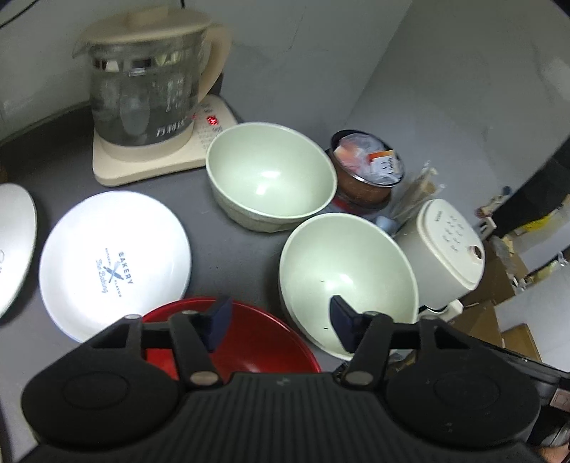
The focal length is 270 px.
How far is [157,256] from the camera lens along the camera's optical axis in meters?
0.255

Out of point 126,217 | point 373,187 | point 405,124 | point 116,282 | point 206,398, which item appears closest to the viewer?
point 206,398

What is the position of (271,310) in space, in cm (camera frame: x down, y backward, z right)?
(7.9, -27.6, -1.2)

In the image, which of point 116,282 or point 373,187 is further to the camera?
point 373,187

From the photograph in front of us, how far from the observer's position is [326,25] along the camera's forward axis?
0.457 metres

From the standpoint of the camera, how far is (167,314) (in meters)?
0.172

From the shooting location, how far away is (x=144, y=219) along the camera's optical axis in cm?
26.2

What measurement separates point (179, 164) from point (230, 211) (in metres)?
0.111

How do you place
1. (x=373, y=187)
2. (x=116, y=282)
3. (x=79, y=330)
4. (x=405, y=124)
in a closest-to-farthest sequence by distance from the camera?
1. (x=79, y=330)
2. (x=116, y=282)
3. (x=373, y=187)
4. (x=405, y=124)

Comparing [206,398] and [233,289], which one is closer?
[206,398]

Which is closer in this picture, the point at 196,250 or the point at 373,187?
the point at 196,250

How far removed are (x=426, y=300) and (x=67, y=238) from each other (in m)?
0.600

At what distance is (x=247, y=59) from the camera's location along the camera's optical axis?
442 millimetres

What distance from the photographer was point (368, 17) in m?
0.481

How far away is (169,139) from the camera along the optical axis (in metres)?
0.290

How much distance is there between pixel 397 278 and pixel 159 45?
0.342m

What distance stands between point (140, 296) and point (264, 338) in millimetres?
133

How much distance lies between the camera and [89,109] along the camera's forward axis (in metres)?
0.305

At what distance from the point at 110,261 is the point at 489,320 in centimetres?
97.0

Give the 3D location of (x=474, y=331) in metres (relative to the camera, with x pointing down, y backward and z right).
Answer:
(0.281, -0.586, 0.562)

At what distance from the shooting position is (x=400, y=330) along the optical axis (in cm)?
8.7

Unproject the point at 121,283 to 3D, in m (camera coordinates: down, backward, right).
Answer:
(0.049, -0.233, -0.166)

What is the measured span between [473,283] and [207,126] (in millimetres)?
544
